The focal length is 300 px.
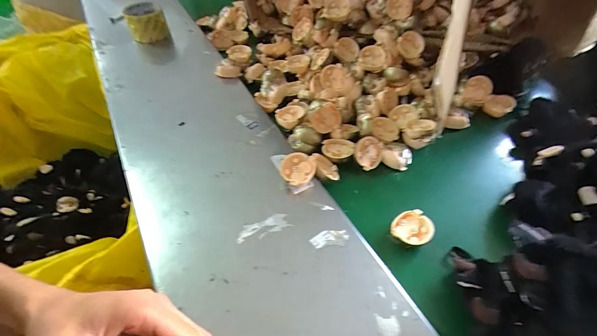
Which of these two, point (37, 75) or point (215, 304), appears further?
point (37, 75)

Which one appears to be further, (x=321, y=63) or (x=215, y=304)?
(x=321, y=63)

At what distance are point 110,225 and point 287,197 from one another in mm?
480

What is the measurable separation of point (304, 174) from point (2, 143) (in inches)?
34.31

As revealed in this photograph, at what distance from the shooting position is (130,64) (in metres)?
0.639

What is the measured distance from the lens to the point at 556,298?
0.248 m

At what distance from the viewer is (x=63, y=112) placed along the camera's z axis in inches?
30.34

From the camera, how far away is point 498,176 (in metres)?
0.470

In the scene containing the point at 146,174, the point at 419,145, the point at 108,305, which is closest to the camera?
the point at 108,305

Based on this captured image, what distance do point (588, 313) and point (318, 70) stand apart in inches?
19.27

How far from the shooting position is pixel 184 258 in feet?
1.159

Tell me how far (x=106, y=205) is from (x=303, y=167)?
0.577m

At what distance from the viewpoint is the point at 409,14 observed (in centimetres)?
57.9

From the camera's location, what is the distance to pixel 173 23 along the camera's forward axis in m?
0.764

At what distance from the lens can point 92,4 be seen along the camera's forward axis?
979 mm

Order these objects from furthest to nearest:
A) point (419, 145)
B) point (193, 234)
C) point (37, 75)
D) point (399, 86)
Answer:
point (37, 75), point (399, 86), point (419, 145), point (193, 234)

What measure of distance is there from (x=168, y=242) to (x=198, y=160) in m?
0.134

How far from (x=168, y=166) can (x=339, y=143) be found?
0.884 feet

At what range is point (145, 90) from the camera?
587 millimetres

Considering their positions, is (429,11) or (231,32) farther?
(231,32)

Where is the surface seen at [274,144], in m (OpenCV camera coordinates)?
(-0.040, -0.038, 0.477)

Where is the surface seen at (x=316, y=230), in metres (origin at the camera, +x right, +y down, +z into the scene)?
(0.023, 0.080, 0.376)

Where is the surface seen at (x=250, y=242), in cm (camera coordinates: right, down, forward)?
(-6.0, 9.3, 36.7)
